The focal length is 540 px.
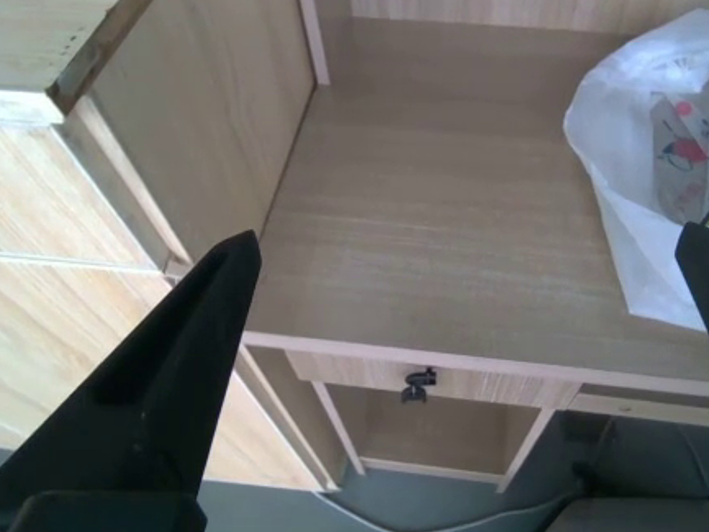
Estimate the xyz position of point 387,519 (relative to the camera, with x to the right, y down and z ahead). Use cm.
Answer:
(6.3, 46.8, 100.5)

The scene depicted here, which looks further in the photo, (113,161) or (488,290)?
(488,290)

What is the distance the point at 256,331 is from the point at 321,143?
0.225 m

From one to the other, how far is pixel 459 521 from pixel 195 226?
82.7 cm

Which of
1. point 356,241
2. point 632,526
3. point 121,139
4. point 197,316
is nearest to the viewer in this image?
point 197,316

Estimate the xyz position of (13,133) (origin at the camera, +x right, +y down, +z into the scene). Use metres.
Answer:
(-0.164, -0.064, 0.286)

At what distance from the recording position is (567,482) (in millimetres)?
1000

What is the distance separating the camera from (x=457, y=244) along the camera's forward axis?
500 millimetres

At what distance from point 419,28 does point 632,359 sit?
488 millimetres

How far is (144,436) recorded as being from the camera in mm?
84

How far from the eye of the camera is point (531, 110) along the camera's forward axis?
0.596 meters

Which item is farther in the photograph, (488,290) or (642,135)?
(642,135)

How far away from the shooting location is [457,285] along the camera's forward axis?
475 millimetres

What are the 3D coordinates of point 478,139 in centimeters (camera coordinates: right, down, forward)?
(13.4, -13.4, 57.7)

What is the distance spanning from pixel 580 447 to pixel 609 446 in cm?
5.8

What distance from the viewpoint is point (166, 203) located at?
358 millimetres

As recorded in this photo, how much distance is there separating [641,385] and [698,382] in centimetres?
4.3

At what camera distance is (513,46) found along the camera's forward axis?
662 millimetres

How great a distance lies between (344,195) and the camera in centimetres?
54.7

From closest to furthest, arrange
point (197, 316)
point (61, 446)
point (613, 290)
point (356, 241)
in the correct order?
1. point (61, 446)
2. point (197, 316)
3. point (613, 290)
4. point (356, 241)

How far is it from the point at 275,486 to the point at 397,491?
0.737 ft

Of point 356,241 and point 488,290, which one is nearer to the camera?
point 488,290

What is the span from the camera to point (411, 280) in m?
0.484
